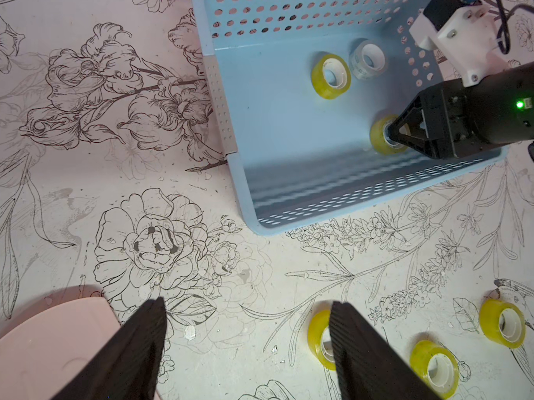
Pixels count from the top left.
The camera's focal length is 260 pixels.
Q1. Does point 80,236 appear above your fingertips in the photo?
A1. yes

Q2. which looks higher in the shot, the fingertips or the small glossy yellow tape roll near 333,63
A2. the small glossy yellow tape roll near 333,63

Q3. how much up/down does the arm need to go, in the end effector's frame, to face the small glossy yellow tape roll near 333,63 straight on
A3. up 0.051 m

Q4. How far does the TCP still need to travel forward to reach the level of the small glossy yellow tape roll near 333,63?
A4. 0.277 m

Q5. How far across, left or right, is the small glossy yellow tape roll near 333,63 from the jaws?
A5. right 0.102 m

